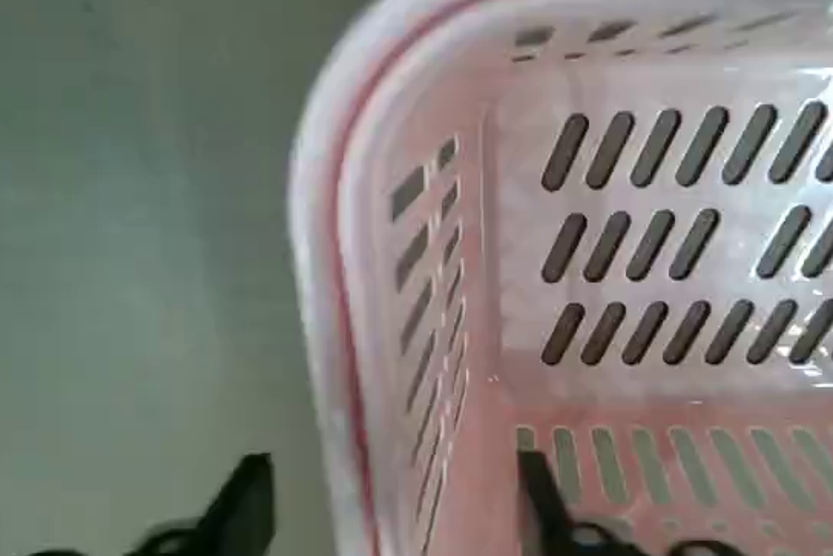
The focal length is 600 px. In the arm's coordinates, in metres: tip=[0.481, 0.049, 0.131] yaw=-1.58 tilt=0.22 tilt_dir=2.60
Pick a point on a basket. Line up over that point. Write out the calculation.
Basket: at (605, 188)
Spot straight below the gripper: (398, 469)
Error right in the image ≈ 0.069 m
Error up in the image ≈ 0.053 m
Image right, in the arm's axes = (cos(yaw), sin(yaw)) = (cos(-1.58), sin(-1.58)) = (-0.009, -1.000)
Image up, in the arm's axes = (-sin(yaw), cos(yaw)) = (1.000, -0.009)
Move = error right × image right + error up × image up = 0.069 × (-0.009, -1.000) + 0.053 × (1.000, -0.009) = (0.052, -0.069) m
New position = tip + move = (0.481, 0.049) + (0.052, -0.069) = (0.533, -0.020) m
Distance to move = √(0.052² + (-0.069)²) = 0.086 m
Lined up already (within 0.02 m)? 0.086 ≥ 0.02, so no
